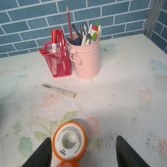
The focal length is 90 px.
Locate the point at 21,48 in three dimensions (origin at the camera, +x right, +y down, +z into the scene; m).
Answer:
(-0.351, -0.182, 0.531)

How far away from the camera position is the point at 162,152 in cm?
18.7

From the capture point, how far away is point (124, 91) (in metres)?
0.29

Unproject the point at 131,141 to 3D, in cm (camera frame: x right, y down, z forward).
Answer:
(10.5, 11.8, 20.4)

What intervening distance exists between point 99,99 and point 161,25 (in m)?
0.45

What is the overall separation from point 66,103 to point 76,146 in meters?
0.12

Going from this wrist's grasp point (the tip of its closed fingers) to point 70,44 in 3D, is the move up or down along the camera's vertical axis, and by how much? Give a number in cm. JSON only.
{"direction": "up", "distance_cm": 15.5}

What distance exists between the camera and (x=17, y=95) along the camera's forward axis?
325 millimetres

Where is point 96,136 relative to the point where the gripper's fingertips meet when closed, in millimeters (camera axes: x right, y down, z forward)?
(32, 63, 123)

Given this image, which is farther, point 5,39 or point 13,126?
point 5,39

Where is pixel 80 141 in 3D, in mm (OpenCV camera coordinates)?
(-7, 112, 191)

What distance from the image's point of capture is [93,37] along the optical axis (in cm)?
24.8

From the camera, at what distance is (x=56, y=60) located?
0.31m

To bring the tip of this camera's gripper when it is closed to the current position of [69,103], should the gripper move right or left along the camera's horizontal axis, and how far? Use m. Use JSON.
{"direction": "left", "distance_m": 0.041}

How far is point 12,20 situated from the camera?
0.43 metres

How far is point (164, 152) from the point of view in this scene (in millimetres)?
186

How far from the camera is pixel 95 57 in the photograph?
0.947 feet

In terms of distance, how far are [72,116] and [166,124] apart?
22.7 centimetres

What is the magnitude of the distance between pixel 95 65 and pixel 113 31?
303 millimetres

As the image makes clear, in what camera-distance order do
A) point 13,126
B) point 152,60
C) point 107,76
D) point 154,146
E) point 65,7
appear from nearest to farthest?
point 154,146, point 13,126, point 107,76, point 152,60, point 65,7

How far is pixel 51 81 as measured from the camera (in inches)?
13.76

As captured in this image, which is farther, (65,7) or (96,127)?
(65,7)

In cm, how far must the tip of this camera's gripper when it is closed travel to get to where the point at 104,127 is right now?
15.2

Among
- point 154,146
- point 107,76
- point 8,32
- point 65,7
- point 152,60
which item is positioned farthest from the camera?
point 8,32

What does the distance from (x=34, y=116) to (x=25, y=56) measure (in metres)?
0.36

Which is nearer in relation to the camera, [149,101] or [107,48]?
[149,101]

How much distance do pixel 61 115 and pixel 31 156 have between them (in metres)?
0.20
